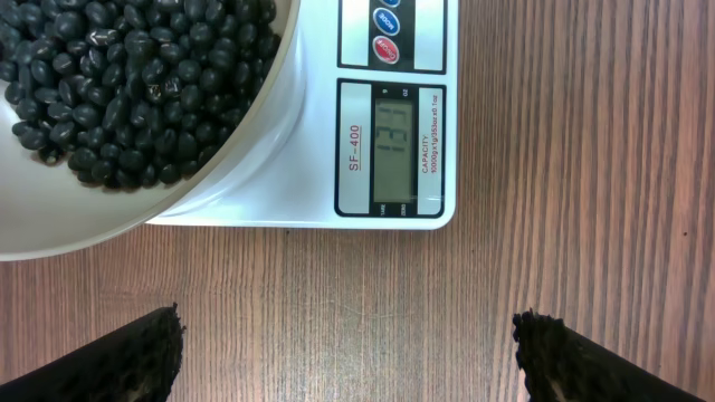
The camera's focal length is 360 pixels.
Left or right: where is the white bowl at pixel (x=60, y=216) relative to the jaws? left
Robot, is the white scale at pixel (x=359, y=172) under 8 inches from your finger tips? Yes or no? yes
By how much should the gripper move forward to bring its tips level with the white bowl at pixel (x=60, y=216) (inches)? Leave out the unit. 1.7
